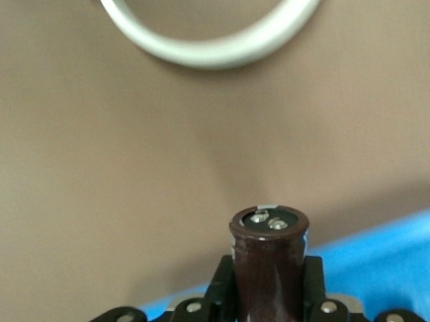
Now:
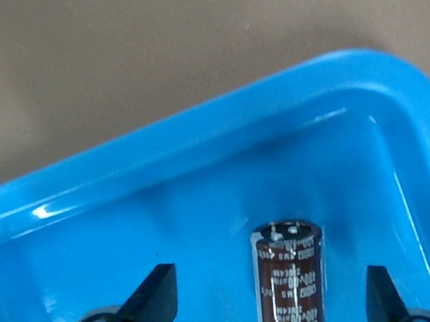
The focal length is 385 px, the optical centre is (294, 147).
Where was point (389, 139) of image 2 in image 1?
out of view
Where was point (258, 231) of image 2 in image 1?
hidden
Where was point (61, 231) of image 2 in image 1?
hidden
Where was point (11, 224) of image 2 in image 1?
hidden
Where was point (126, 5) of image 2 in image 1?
[284, 163]
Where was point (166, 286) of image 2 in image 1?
on the gripper
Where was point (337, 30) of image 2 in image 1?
out of view
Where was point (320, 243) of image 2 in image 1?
out of view
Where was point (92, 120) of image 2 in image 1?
hidden
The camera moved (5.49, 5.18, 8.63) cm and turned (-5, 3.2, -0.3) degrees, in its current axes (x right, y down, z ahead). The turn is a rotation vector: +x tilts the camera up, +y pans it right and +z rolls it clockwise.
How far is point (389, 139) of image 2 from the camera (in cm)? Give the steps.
Match in image 1: out of view, so can't triangulate
Estimated depth ≈ 16.3 cm
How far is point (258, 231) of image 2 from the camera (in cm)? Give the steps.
Match in image 1: hidden, so can't triangulate
Estimated depth ≈ 16.4 cm
